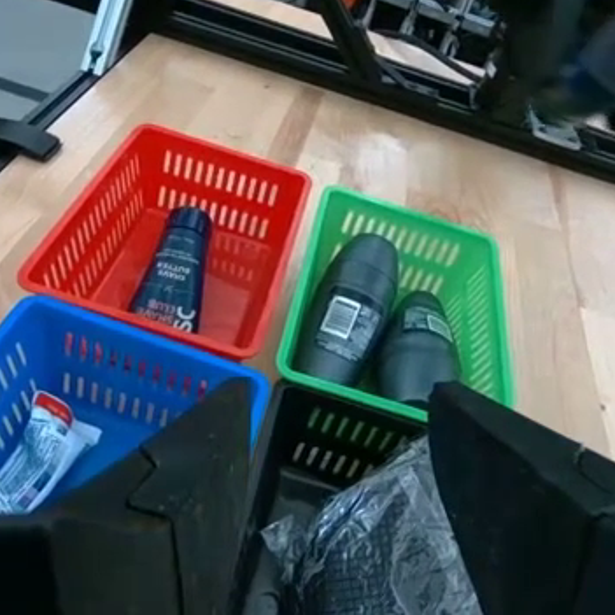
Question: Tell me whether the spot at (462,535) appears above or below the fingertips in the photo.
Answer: below

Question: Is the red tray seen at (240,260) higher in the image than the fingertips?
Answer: yes

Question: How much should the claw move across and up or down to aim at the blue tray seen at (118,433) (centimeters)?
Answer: 9.0 left, 9.9 down

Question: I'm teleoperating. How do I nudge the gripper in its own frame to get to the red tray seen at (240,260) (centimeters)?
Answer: 3.9 left, 5.0 down, 26.1 forward

